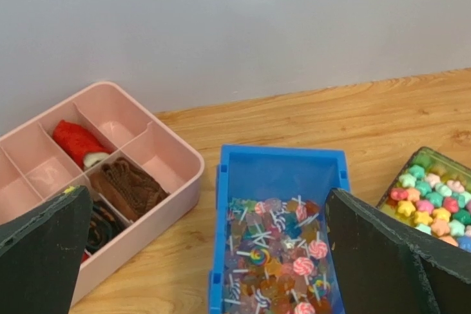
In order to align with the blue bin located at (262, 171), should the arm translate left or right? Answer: right
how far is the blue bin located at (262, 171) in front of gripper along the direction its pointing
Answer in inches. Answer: around 9.5 in
